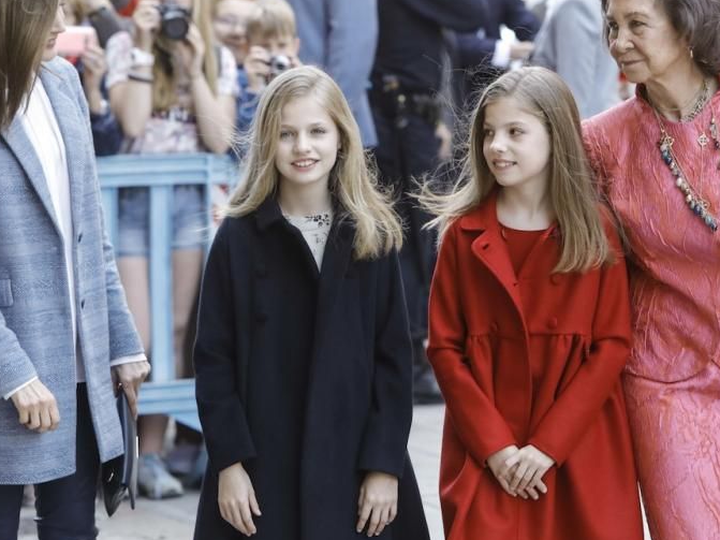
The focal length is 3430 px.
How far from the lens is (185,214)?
38.6 feet

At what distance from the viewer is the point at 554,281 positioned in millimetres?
7383

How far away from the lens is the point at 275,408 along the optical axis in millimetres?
7423

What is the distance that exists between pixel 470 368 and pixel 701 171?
2.31 ft

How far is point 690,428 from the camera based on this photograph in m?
7.24

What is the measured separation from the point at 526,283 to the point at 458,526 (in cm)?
55

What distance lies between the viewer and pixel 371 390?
7.46 meters

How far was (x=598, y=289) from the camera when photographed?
735 cm

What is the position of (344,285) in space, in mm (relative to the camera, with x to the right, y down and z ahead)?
(-32, 32, 7399)

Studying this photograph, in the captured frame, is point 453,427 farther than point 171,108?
No

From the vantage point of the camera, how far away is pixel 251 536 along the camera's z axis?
24.3 ft

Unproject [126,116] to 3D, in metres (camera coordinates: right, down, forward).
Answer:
(-0.81, -0.53, 11.84)

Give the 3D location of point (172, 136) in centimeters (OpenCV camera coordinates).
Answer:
(-66, -47, 1200)

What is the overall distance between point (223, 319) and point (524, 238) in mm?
679

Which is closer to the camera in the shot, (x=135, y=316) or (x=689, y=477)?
(x=689, y=477)

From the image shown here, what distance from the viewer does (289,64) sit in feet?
40.8

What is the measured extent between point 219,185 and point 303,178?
432 centimetres

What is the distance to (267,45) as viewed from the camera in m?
12.6

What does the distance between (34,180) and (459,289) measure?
0.96 m

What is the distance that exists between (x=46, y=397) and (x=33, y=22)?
80 centimetres

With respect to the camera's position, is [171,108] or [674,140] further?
[171,108]
